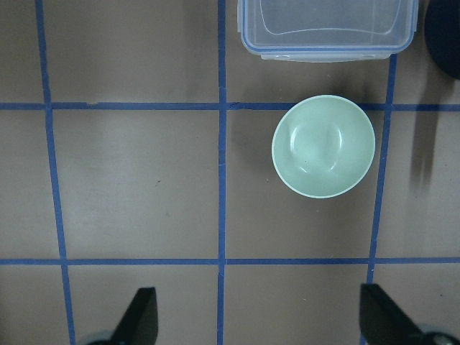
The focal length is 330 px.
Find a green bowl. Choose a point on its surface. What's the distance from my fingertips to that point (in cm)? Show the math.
Where the fingertips would meet: pixel (256, 292), depth ≈ 16.0 cm
Green bowl: pixel (323, 144), depth ≈ 48.1 cm
Forward = object depth - fingertip depth = 48.1 - 16.0 = 32.1 cm
Right of the fingertips ≈ 12.1 cm
Down from the fingertips ≈ -9.9 cm
Distance = sqrt(forward^2 + right^2 + down^2) = sqrt(32.1^2 + 12.1^2 + (-9.9)^2) = 35.7 cm
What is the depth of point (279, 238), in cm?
51.8
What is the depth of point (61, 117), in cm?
47.1
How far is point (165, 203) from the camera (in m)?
0.502
